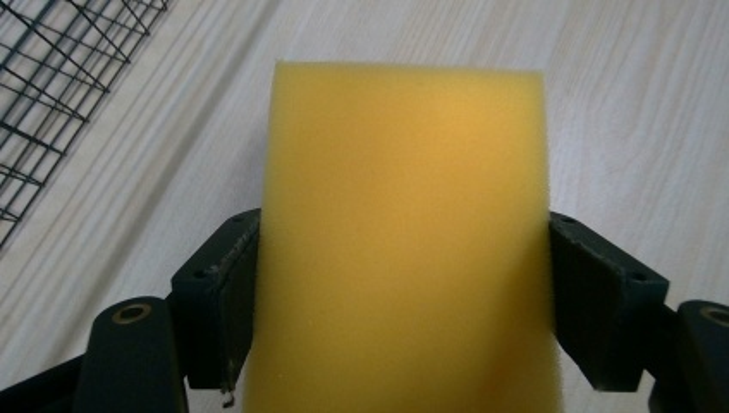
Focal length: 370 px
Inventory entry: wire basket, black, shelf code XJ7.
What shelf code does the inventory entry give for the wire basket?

Shelf code XJ7

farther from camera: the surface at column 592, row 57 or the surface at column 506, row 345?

surface at column 592, row 57

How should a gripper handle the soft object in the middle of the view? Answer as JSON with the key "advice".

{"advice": "Squeeze gently from both sides, just firmly enough to hold it without crushing it."}

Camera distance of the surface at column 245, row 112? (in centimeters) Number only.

13.9

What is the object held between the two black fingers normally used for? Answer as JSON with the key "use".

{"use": "wiping and cleaning surfaces"}

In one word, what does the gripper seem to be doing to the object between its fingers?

Grasping

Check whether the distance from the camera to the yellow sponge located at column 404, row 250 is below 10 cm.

Yes.

